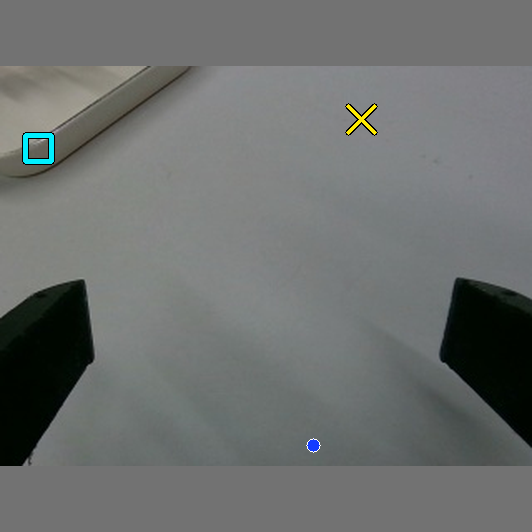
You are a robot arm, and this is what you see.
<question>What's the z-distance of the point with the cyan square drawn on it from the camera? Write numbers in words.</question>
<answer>Six inches.</answer>
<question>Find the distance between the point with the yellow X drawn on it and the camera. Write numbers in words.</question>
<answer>Seven inches.</answer>
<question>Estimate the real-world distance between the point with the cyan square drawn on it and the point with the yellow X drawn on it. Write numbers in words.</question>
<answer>Six inches.</answer>
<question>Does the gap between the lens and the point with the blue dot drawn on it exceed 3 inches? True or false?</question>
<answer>True.</answer>
